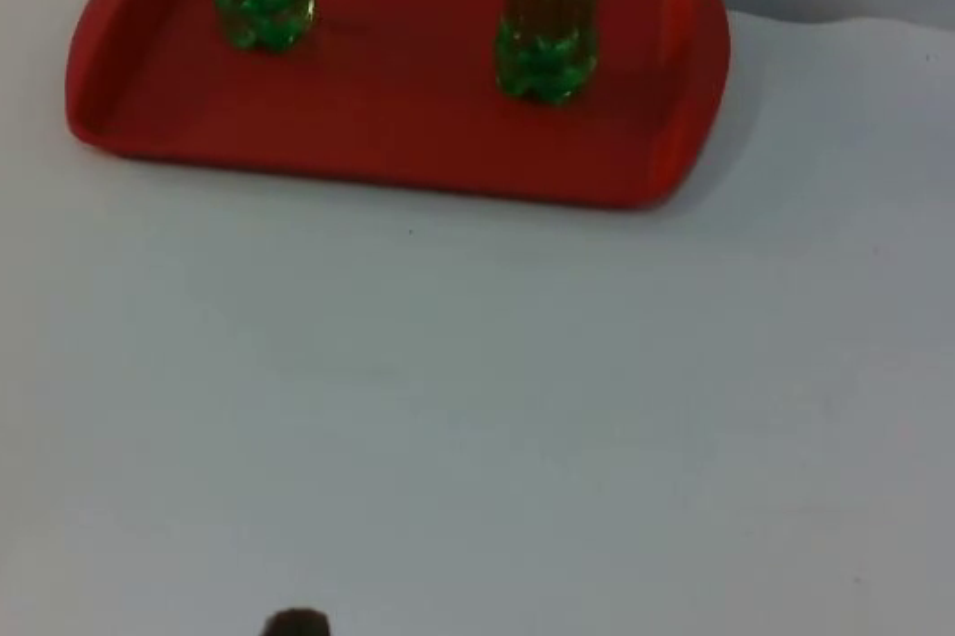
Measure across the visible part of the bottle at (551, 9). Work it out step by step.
Real span ≈ 4.9 cm
Edge pixels: (506, 6), (595, 13)
Span in the image = √((595 - 506)² + (13 - 6)²) = 89 px
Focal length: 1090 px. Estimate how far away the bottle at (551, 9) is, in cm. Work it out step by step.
Depth = focal length × real span / span in the image = 1090 × 4.9 / 89 = 60.0 cm
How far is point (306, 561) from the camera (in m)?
0.455
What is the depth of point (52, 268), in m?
0.576
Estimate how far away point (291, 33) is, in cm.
68.5
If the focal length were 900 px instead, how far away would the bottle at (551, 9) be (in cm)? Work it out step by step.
Depth = focal length × real span / span in the image = 900 × 4.9 / 89 = 49.6 cm
